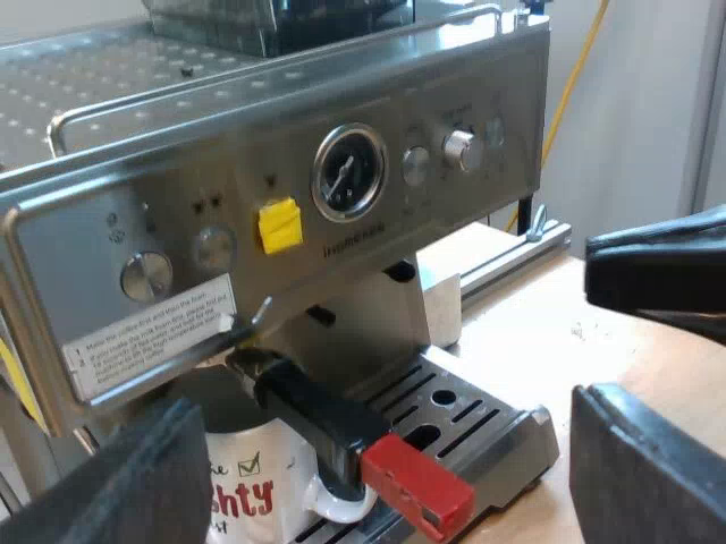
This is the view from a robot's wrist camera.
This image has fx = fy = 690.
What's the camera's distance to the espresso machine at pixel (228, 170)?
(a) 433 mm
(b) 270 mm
b
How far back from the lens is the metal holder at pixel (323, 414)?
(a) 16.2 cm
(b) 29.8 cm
b
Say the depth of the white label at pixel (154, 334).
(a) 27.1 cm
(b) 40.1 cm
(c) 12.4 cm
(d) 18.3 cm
a
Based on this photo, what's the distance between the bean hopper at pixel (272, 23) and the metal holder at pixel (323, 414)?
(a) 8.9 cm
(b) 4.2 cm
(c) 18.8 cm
c
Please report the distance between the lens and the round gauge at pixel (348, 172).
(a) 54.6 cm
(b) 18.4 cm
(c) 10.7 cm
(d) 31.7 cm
d
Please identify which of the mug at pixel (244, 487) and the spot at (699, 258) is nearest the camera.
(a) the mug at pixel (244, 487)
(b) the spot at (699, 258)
b
